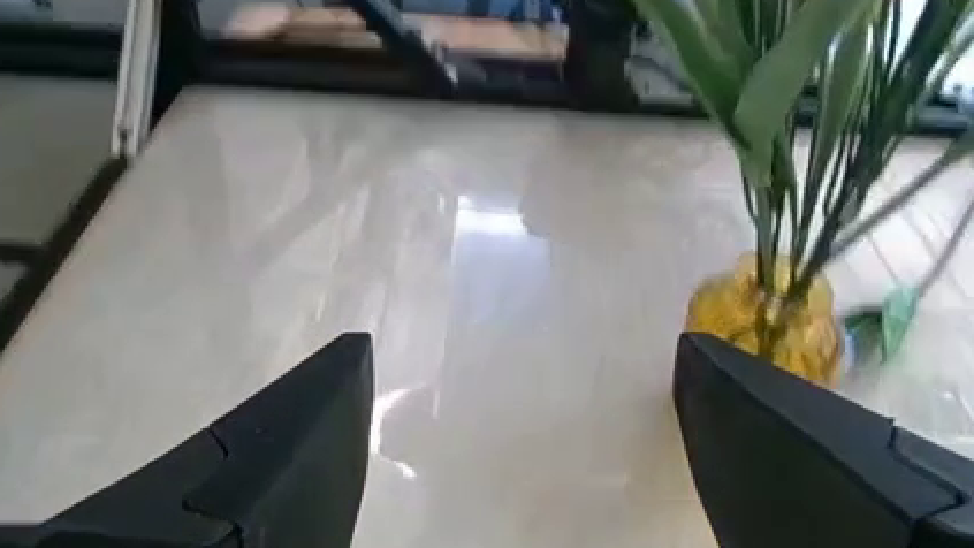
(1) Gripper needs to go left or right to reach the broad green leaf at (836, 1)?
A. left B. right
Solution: B
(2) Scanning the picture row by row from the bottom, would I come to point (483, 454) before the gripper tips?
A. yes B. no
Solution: A
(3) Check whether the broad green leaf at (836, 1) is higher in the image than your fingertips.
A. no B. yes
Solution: B
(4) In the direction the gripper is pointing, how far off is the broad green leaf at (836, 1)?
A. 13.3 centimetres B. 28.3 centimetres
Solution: A
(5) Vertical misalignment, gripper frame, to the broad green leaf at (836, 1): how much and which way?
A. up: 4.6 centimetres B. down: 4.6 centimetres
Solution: A
